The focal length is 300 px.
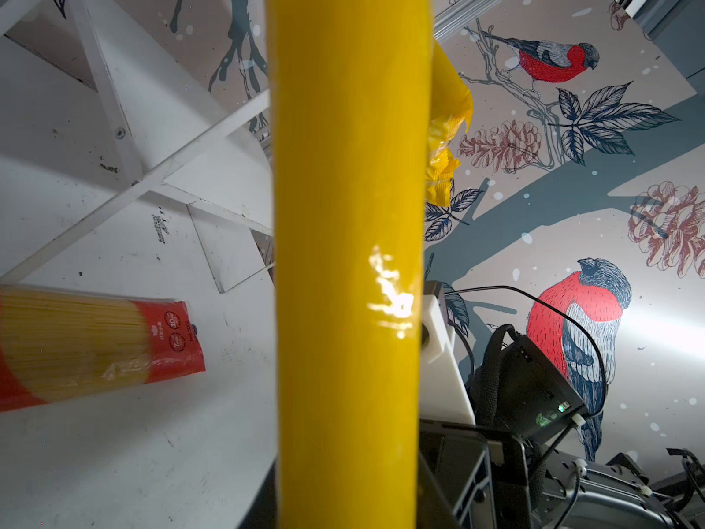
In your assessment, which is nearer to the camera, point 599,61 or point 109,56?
point 109,56

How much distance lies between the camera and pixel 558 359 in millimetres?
629

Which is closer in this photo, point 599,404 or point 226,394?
point 226,394

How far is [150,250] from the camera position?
0.39 metres

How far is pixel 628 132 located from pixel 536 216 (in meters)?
0.23

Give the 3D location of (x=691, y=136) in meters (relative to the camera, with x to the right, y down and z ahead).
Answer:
(0.659, -0.233, 0.589)

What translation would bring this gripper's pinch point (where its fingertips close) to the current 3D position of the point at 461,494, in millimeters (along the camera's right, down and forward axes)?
(49, 42, 34)

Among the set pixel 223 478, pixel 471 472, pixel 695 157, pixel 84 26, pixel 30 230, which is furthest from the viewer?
pixel 695 157

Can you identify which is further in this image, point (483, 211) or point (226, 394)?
point (483, 211)

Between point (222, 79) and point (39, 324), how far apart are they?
1.722ft

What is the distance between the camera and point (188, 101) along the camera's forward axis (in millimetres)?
310

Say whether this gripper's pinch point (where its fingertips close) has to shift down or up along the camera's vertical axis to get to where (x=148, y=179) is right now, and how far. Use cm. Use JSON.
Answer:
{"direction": "up", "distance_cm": 10.1}

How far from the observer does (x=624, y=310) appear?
1.991 feet

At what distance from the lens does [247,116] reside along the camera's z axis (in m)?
0.18

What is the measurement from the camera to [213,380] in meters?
0.39

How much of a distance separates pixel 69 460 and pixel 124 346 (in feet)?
0.27

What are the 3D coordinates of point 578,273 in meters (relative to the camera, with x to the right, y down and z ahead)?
(0.464, 0.016, 0.624)

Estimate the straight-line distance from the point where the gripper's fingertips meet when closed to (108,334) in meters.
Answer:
0.27

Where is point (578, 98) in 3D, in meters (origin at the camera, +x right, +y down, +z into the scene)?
(0.480, -0.332, 0.637)

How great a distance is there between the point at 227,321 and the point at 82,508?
270 mm

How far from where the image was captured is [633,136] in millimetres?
610

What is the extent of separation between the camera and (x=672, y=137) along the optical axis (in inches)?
23.44

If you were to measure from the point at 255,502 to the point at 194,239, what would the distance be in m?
0.50

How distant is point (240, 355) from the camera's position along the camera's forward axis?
46.5cm

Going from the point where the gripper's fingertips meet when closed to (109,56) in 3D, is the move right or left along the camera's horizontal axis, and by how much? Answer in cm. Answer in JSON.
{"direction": "left", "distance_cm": 17.7}

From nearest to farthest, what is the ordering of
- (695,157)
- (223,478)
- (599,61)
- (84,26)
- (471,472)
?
(471,472) → (84,26) → (223,478) → (695,157) → (599,61)

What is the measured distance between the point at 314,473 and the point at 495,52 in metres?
0.87
